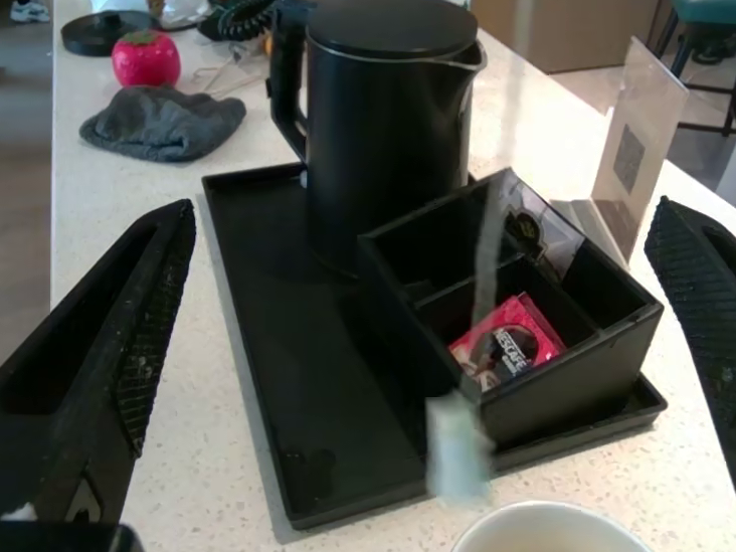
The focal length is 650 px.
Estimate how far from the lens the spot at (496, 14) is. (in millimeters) About 2619 mm
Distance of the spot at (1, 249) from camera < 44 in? Nope
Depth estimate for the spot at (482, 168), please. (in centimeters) About 64.9 cm
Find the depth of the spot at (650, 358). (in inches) About 17.8 in
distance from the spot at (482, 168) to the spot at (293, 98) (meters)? About 0.206 m
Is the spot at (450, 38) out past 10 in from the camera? Yep
